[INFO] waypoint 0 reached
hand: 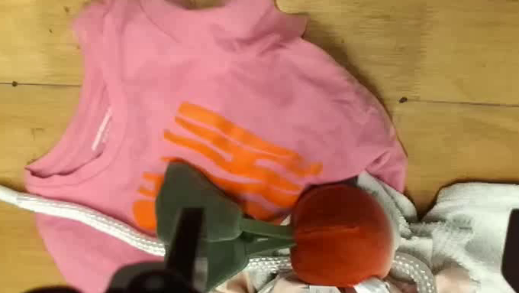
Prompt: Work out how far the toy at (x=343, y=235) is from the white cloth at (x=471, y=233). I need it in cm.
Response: Approximately 12.6 cm.

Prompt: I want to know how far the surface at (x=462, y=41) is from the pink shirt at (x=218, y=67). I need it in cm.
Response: Around 17.4 cm, point to point.

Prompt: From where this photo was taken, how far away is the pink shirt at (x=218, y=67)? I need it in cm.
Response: The camera is 39.7 cm from the pink shirt at (x=218, y=67).

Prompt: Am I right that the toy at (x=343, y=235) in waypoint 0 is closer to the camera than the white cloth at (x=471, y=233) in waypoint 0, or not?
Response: Yes

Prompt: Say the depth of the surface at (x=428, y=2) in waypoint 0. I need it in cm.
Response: I'd estimate 39.1 cm.

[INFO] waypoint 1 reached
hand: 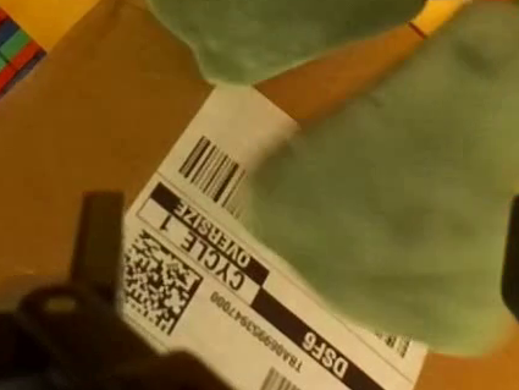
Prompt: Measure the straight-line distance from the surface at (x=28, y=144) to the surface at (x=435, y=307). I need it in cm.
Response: Roughly 12.7 cm in a straight line.

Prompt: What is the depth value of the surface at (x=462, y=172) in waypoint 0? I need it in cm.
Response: I'd say 45.0 cm.

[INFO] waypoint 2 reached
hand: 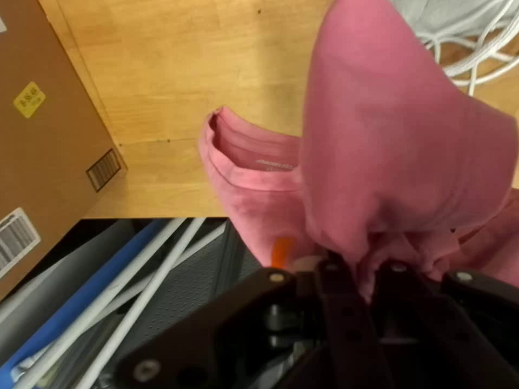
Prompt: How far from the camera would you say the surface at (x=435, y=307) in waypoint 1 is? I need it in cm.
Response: Its depth is about 27.2 cm.

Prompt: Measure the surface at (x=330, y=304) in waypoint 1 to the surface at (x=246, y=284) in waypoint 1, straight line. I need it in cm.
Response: The distance is about 2.9 cm.

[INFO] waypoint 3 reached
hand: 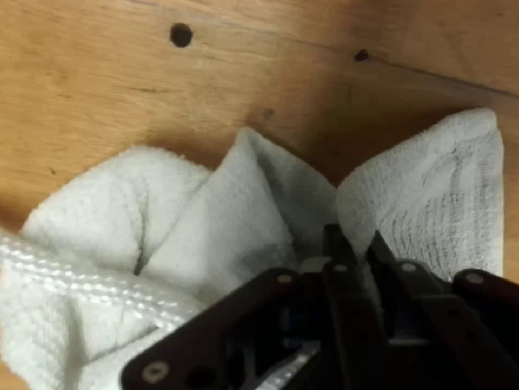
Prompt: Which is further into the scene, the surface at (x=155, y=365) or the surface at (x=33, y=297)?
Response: The surface at (x=33, y=297) sits farther back.

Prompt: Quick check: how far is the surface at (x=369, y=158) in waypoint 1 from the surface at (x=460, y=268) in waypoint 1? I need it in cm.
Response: Looks like 4.0 cm.

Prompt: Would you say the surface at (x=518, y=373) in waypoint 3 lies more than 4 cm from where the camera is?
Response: Yes

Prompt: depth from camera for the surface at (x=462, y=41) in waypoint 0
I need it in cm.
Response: It's 40.2 cm away.

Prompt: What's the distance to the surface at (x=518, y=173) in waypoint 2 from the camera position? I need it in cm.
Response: 53.0 cm or so.

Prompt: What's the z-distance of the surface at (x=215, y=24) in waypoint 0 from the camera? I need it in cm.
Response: 38.2 cm.

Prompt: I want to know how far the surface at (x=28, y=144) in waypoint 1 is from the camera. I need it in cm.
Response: Around 25.0 cm.

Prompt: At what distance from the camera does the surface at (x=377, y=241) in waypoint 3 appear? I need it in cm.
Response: Maybe 14.9 cm.

